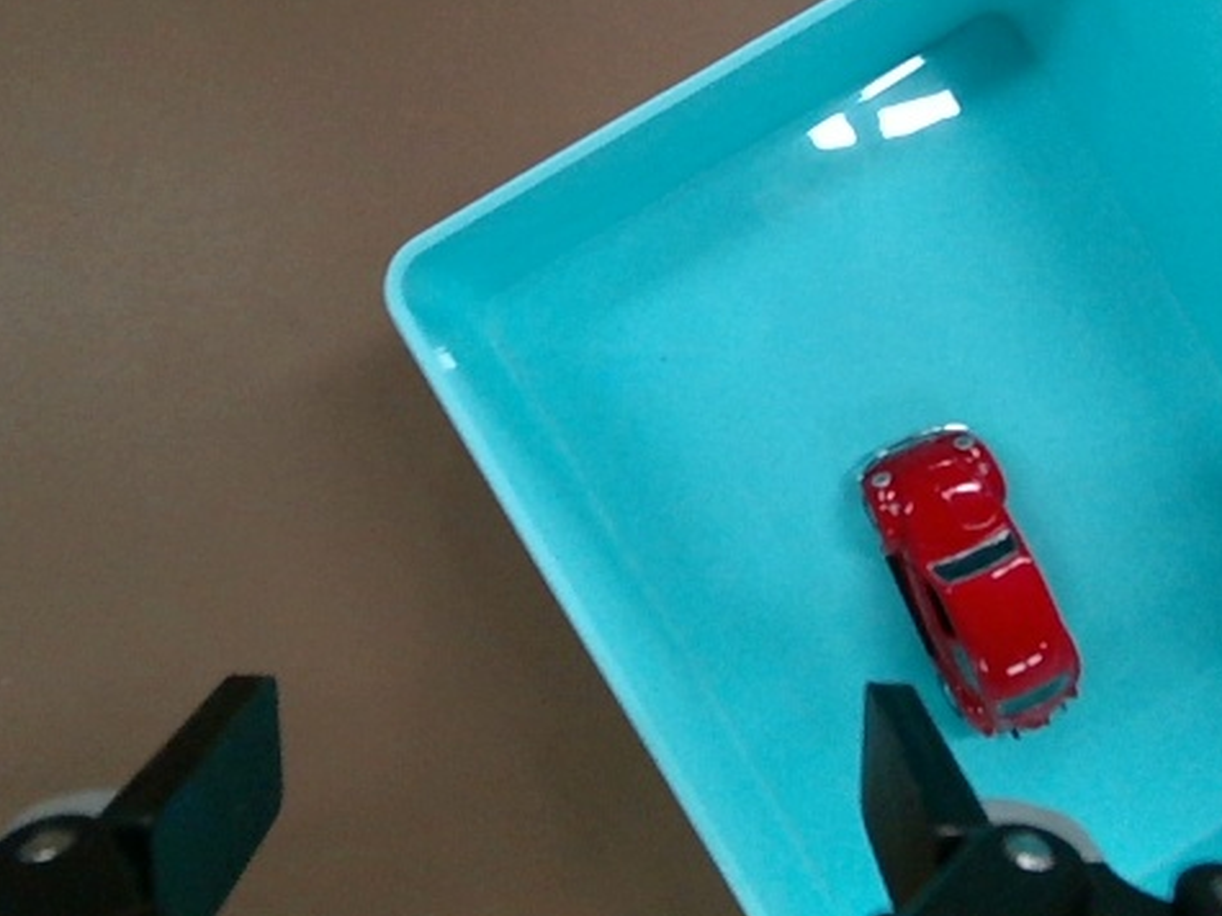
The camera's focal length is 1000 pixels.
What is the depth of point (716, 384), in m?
0.36
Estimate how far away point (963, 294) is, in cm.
35.8
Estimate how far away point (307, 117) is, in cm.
35.4
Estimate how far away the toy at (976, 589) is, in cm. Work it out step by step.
Real size ≈ 10.6 cm
Edges: (912, 440), (1035, 726)
Apparent size = √((1035 - 912)² + (726 - 440)²) = 311 px
Distance from the camera = focal length · real size / apparent size = 1000 · 10.6 / 311 = 34.1 cm
